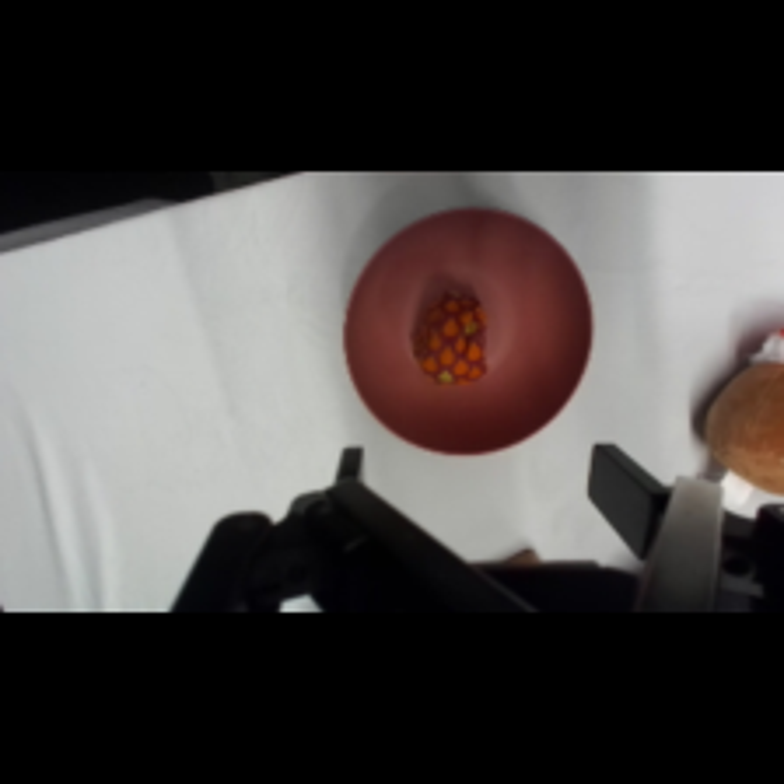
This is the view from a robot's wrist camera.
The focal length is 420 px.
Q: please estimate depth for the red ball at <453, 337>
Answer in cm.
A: 29.9
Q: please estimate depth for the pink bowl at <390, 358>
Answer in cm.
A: 34.7
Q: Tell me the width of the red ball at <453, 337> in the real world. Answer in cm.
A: 4.8
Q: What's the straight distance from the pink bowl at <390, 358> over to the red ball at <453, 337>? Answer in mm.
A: 66
